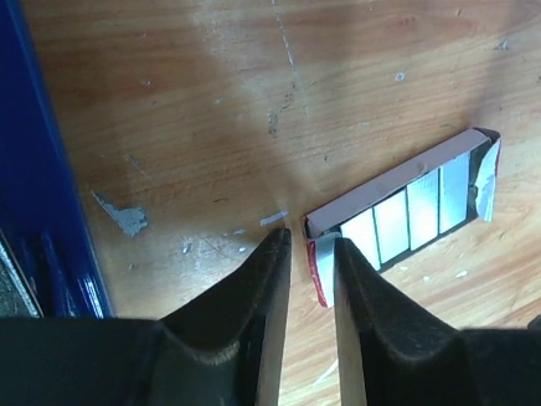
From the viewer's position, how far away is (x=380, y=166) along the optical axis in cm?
15.1

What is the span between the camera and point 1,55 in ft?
0.270

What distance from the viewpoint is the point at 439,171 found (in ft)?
0.501

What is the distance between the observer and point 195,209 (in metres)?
0.129

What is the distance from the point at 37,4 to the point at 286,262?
8.6 cm

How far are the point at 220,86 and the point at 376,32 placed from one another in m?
0.042

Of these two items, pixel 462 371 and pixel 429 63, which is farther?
pixel 429 63

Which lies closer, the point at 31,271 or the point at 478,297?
the point at 31,271

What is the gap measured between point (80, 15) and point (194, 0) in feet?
0.070

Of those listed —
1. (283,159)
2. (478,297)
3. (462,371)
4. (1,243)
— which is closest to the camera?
(462,371)

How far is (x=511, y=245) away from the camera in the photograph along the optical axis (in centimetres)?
23.2

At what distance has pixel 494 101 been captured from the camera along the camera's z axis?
0.511ft

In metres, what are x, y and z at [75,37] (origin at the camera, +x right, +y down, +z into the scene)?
(-0.036, -0.030, 0.091)

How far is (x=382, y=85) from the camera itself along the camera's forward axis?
13.0cm

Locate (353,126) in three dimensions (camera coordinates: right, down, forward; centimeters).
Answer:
(2.3, -2.2, 13.5)

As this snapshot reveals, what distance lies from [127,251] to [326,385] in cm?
14.4

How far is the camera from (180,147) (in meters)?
0.115

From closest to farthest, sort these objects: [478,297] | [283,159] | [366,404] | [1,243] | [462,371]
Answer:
[462,371] → [366,404] → [1,243] → [283,159] → [478,297]

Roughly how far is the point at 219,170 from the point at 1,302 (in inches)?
2.20

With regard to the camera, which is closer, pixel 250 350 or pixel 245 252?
pixel 250 350

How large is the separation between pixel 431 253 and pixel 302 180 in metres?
0.089

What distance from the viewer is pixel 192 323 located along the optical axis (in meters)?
0.079

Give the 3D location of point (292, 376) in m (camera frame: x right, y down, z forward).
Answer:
(0.010, 0.075, 0.212)
